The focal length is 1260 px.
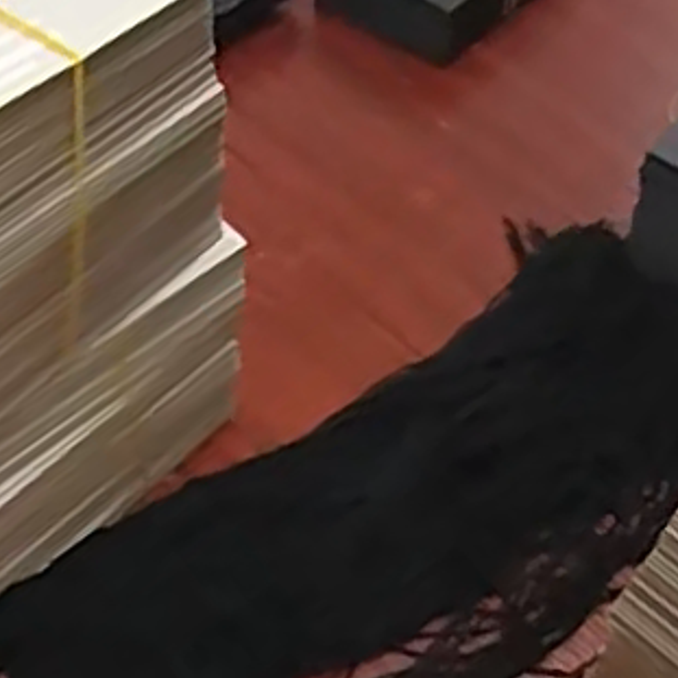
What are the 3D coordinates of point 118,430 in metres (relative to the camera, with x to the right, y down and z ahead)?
(-0.073, 0.031, 0.419)

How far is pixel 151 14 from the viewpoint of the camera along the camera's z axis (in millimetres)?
320

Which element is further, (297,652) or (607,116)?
(607,116)

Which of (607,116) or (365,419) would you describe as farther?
(607,116)

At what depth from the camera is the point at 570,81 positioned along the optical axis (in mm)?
629

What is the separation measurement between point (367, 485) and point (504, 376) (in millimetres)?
75

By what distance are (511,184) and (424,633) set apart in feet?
0.772

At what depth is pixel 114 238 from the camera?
363 mm

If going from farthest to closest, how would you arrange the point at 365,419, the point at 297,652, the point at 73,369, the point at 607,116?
the point at 607,116 > the point at 365,419 > the point at 297,652 > the point at 73,369

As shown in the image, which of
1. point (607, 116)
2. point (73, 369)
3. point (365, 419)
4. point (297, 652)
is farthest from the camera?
point (607, 116)

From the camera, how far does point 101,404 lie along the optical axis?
1.319 feet

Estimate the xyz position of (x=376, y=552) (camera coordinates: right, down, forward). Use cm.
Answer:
(1.3, 7.4, 43.2)

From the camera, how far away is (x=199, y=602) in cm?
41.8

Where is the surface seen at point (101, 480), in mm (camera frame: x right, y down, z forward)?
(-82, 49, 432)

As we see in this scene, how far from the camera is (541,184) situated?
1.931 feet

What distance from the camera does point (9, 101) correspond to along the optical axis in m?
0.298

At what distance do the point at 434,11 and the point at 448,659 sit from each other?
1.048 feet

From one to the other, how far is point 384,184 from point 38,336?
252 millimetres

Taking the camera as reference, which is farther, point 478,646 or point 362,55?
point 362,55

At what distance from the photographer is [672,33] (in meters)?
0.656

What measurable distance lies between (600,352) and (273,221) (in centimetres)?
15.0

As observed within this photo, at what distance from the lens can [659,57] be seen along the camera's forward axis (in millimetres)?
645

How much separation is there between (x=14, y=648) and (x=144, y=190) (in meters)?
0.165
